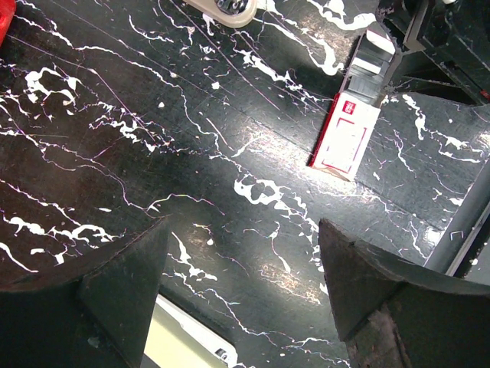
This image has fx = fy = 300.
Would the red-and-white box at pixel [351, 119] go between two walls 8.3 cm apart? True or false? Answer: True.
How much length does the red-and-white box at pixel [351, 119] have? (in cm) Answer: 6.6
